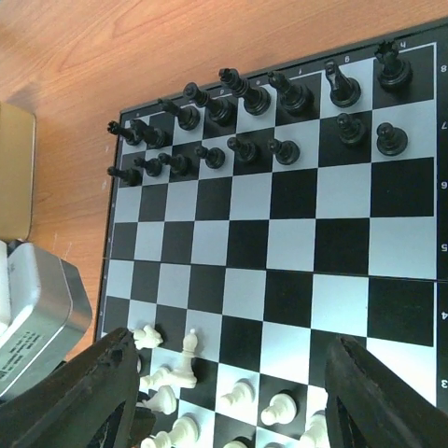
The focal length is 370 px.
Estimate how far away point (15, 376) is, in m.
0.120
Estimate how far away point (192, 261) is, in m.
0.269
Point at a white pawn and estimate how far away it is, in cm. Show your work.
Location: (281, 411)
Edge pixels: (270, 425), (290, 398)
Span in the image = √((290 - 270)² + (425 - 398)²) = 34 px
Physical span ≈ 2.0 cm
Depth = focal length × physical span / span in the image = 370 × 2.0 / 34 = 21.8 cm
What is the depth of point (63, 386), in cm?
6.1
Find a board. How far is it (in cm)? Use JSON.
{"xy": [271, 257], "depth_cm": 23.4}
